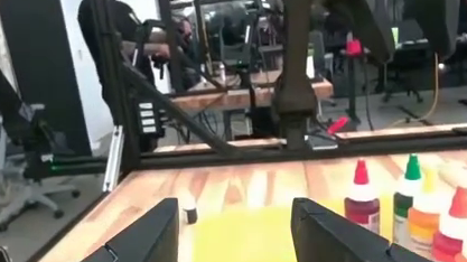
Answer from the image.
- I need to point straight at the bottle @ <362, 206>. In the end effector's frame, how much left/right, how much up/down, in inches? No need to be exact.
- To center the bottle @ <362, 206> on the tool axis, the gripper moves 6 in to the right and 5 in down.
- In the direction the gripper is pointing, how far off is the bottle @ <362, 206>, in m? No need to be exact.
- Close to 0.23 m.
